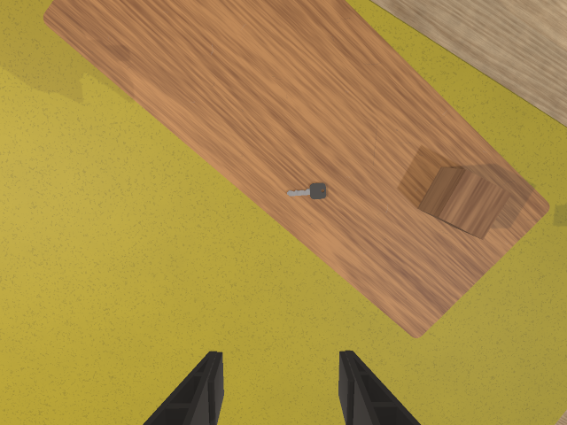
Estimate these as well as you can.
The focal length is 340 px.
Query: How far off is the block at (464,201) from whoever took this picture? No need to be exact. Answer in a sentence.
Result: From the lens, the block at (464,201) is about 35 cm away.
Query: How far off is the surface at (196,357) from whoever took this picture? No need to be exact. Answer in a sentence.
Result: From the lens, the surface at (196,357) is about 44 cm away.
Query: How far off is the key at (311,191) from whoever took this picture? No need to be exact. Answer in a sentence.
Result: From the lens, the key at (311,191) is about 40 cm away.
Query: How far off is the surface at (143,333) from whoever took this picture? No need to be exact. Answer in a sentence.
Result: From the lens, the surface at (143,333) is about 43 cm away.
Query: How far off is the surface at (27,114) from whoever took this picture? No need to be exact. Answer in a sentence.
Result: From the lens, the surface at (27,114) is about 38 cm away.
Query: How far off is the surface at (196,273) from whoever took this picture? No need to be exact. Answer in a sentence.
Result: From the lens, the surface at (196,273) is about 42 cm away.
